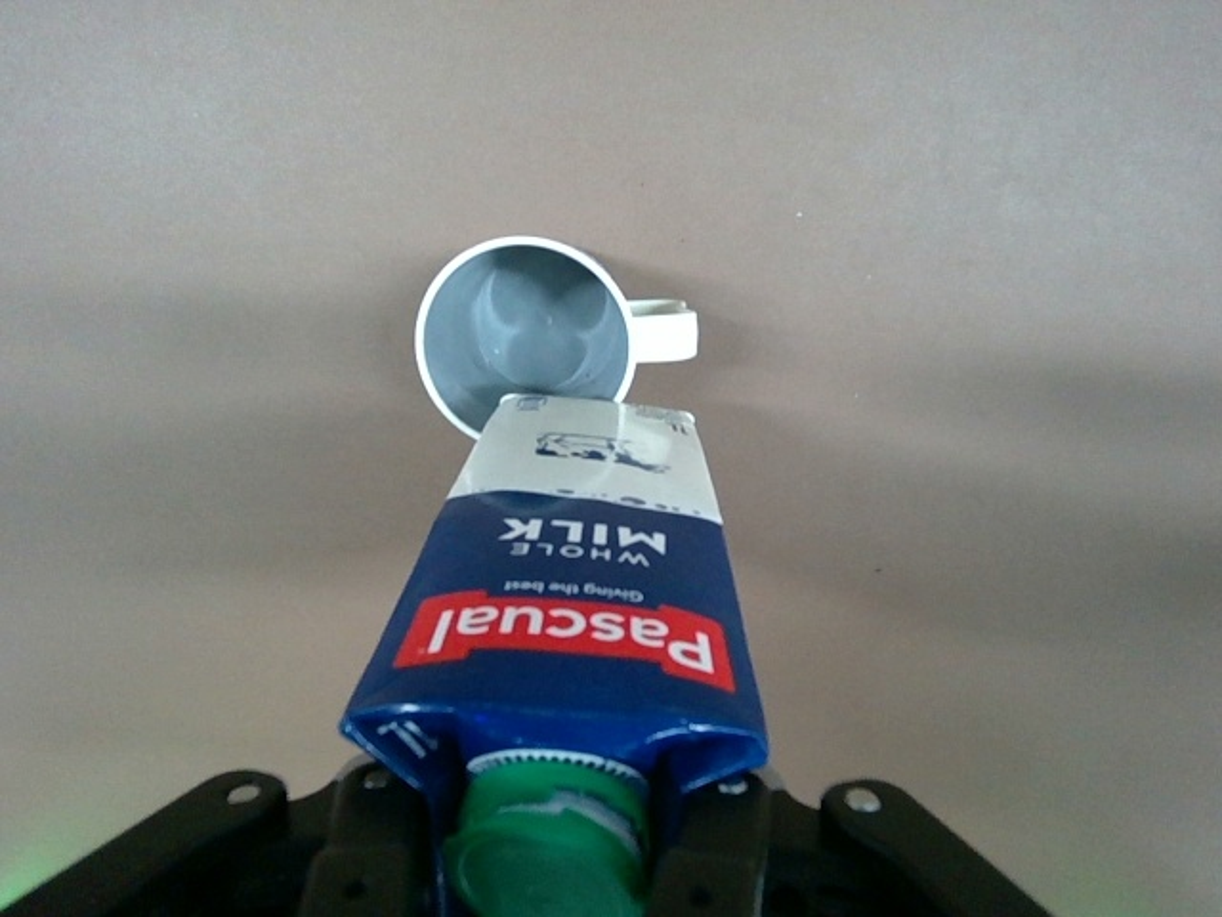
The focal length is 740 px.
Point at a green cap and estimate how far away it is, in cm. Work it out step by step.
Pixel: (550, 851)
Opposite edges: (449, 838), (642, 838)
Size in the image = 642 - 449 = 193 px
Physical size ≈ 2.7 cm
Depth = focal length * physical size / size in the image = 740 * 2.7 / 193 = 10.4 cm
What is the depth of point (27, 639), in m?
0.426
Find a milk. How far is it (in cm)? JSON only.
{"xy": [562, 612], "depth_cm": 12.2}
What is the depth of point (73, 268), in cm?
36.2
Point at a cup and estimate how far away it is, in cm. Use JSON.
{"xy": [527, 352], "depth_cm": 37.2}
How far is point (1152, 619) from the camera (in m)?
0.413
